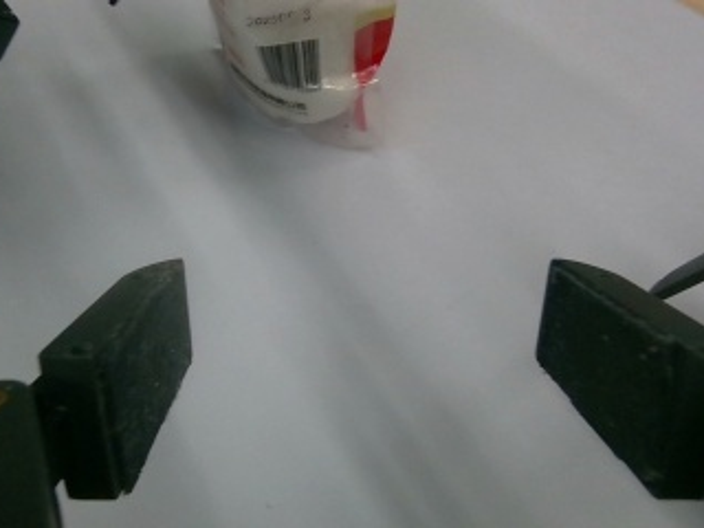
Question: Would the spot at pixel 344,293 be farther from the viewpoint than the spot at pixel 575,469? Yes or no?
Answer: yes

Question: Do you think the spot at pixel 300,115 or the spot at pixel 75,40 is closer to the camera?
Answer: the spot at pixel 300,115

Question: Could you check which is nearer to the camera, the spot at pixel 280,465 or the spot at pixel 267,214?
Answer: the spot at pixel 280,465

Question: Range to the spot at pixel 672,401? No need to be exact.
Answer: 69 mm

Question: Find the real distance, not the image one, between the spot at pixel 300,115 and the spot at pixel 75,40. No need to be exact.
Answer: 161 mm

